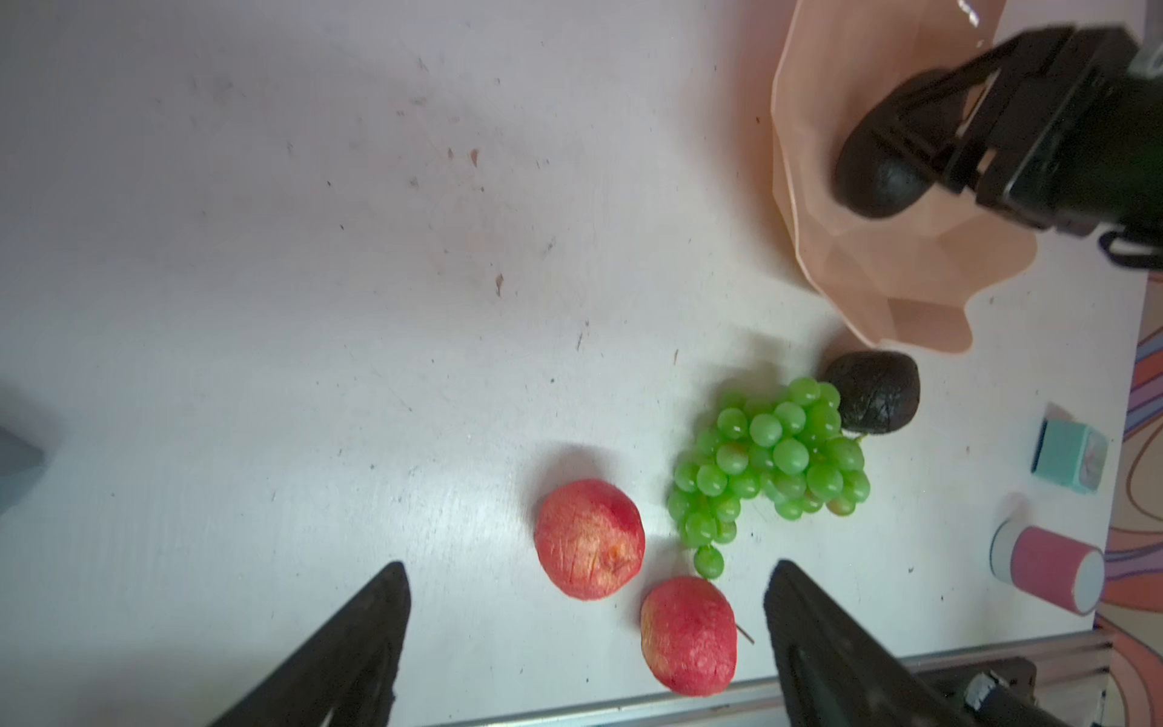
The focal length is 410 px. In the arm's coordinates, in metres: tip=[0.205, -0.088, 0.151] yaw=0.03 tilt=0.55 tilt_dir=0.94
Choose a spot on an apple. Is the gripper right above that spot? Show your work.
Apple: at (587, 536)
Going straight down, the gripper lands at: (488, 443)
Error right in the picture ≈ 0.043 m
Error up in the picture ≈ -0.037 m
Picture right, in the arm's axes = (cos(yaw), sin(yaw)) = (cos(0.03), sin(0.03)) = (1.000, 0.030)
Picture up, in the arm's axes = (-sin(yaw), cos(yaw)) = (-0.030, 1.000)
Move = error right × picture right + error up × picture up = 0.043 × (1.000, 0.030) + (-0.037) × (-0.030, 1.000) = (0.044, -0.036) m
Goal = tip + move = (0.205, -0.088) + (0.044, -0.036) = (0.249, -0.124) m
Distance to move = √(0.044² + (-0.036)²) = 0.057 m
Lined up (within 0.02 m)? 0.057 ≥ 0.02, so no
